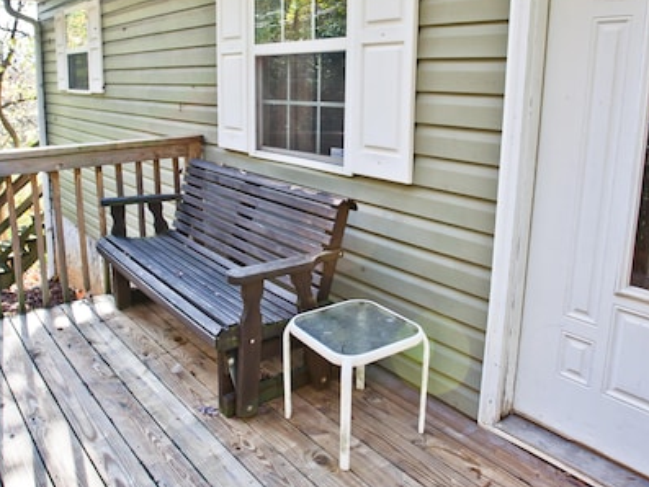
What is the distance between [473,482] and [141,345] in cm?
169

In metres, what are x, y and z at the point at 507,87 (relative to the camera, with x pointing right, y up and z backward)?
(0.63, 0.55, -2.16)

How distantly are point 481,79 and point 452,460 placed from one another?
54.4 inches

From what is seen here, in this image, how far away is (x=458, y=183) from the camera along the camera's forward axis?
94.7 inches

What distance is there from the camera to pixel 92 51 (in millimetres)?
5598

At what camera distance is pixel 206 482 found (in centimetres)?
201

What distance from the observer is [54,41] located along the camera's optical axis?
6.58 meters

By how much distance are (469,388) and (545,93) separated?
1.17 meters

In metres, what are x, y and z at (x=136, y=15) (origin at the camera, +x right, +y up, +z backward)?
(-1.57, 1.90, -4.73)

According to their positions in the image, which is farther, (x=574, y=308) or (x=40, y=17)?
(x=40, y=17)

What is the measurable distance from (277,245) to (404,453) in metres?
1.05

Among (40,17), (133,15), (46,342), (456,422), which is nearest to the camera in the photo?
(456,422)

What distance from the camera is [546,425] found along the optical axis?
2389 mm

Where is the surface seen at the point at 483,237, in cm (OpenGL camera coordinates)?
(59, 3, -237)

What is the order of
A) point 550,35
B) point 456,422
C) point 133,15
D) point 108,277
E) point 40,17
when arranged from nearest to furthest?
point 550,35, point 456,422, point 108,277, point 133,15, point 40,17

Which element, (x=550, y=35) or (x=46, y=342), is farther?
(x=46, y=342)

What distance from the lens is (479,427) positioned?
2449 mm

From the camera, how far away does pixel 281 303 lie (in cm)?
261

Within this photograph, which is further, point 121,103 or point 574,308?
point 121,103

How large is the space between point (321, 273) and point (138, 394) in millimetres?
951

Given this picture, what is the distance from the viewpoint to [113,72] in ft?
17.5

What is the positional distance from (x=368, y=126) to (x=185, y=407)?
144cm

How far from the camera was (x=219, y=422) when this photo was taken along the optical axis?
235 centimetres
